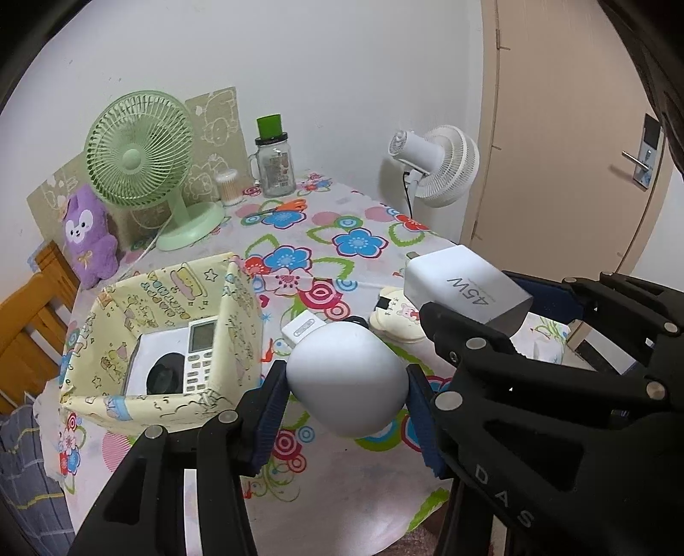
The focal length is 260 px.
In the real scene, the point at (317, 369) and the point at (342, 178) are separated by 79.4cm, point to point.
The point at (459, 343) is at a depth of 9.1cm.
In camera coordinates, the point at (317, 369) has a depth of 10.0cm.
